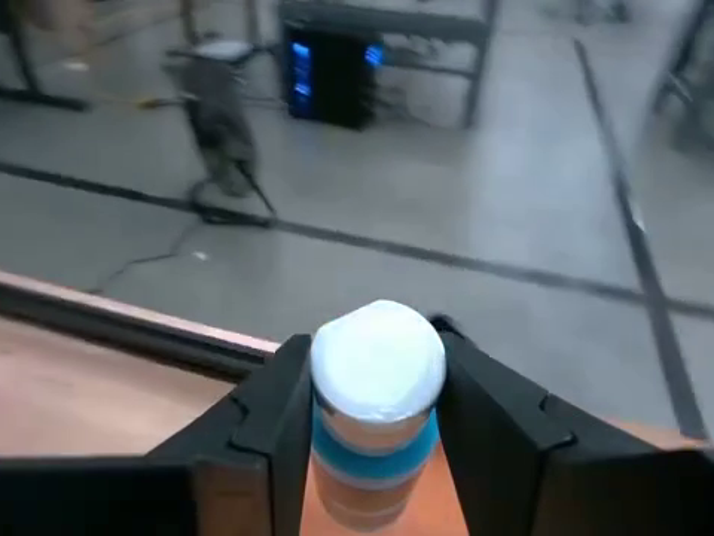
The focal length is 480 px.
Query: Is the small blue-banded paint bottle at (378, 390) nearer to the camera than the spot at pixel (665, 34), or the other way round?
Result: The small blue-banded paint bottle at (378, 390)
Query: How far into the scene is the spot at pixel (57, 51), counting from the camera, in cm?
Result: 333.1 cm
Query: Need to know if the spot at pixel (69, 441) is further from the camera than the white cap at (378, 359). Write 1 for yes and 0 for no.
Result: 1
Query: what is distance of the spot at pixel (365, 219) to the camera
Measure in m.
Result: 2.036 m
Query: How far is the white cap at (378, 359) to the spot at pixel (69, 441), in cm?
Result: 28.2 cm
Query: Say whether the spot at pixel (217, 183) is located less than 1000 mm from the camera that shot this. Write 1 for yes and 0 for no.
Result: 0
